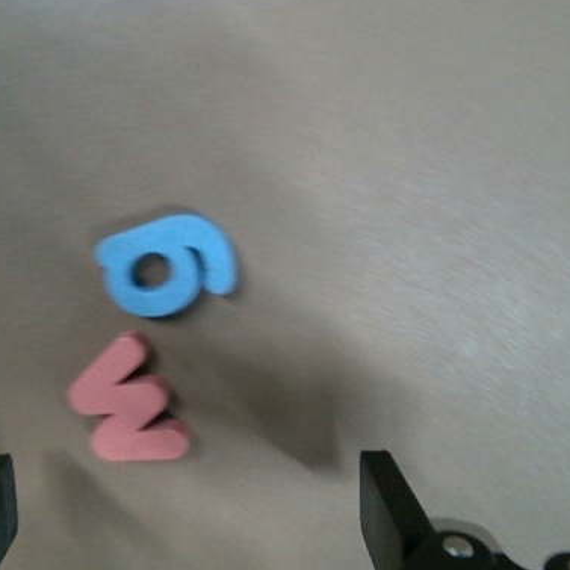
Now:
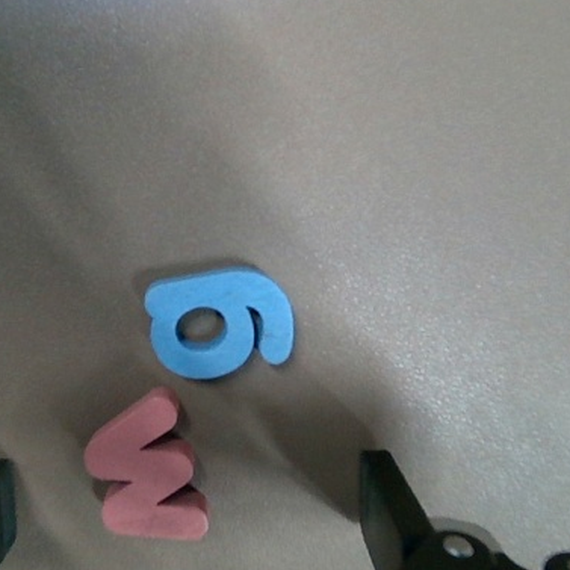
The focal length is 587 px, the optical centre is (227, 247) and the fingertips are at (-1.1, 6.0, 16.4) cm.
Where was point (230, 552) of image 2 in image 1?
[214, 467]
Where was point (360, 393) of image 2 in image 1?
[313, 321]
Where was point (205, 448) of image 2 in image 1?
[175, 375]
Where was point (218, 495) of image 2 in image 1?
[194, 417]
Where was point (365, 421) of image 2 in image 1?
[322, 350]
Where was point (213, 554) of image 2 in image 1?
[199, 470]
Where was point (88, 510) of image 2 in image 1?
[81, 442]
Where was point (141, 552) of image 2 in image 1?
[132, 474]
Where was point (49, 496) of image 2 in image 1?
[49, 436]
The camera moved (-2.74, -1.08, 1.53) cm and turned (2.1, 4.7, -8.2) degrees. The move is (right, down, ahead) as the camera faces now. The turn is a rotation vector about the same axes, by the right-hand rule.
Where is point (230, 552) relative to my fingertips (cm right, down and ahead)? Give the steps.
Match in image 1: (214, 467)
Lens distortion: small
Without the rotation = (214, 467) rotated by (-2.1, -4.7, 8.2) degrees = (132, 486)
Shift in x = 132 - 230 = -98 px
Pixels from centre = 132 - 227 = -95 px
Depth = (focal length * move right - pixels from centre * move ahead) / shift = (587 * (-2.74) - (-95) * 1.53) / (-98) = (-1608.38 - (-145.35)) / (-98) = -1463.03 / (-98) = 14.9 cm
Right of the camera = (x - centre x) * depth / focal length = (230 - 227) * 14.9 / 587 = 0.1 cm
Down from the camera = (y - centre y) * depth / focal length = (552 - 247) * 14.9 / 587 = 7.7 cm
Offset = (right, down, depth) - fingertips = (0.1, 7.7, 14.9) - (-1.1, 6.0, 16.4) = (1.2, 1.7, -1.5) cm
Would the fingertips close on that exact spot? maybe
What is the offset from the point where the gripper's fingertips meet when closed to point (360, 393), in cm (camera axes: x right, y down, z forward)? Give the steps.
Match in image 1: (313, 321)
Lens distortion: small
Without the rotation = (313, 321) rotated by (-2.1, -4.7, 8.2) degrees = (252, 350)
Shift in x = 252 - 360 = -108 px
Pixels from centre = 252 - 227 = 25 px
Depth = (focal length * move right - pixels from centre * move ahead) / shift = (587 * (-2.74) - 25 * 1.53) / (-108) = (-1608.38 - 38.25) / (-108) = -1646.63 / (-108) = 15.2 cm
Right of the camera = (x - centre x) * depth / focal length = (360 - 227) * 15.2 / 587 = 3.4 cm
Down from the camera = (y - centre y) * depth / focal length = (393 - 247) * 15.2 / 587 = 3.8 cm
Offset = (right, down, depth) - fingertips = (3.4, 3.8, 15.2) - (-1.1, 6.0, 16.4) = (4.5, -2.2, -1.2) cm
Would the fingertips close on that exact spot? no
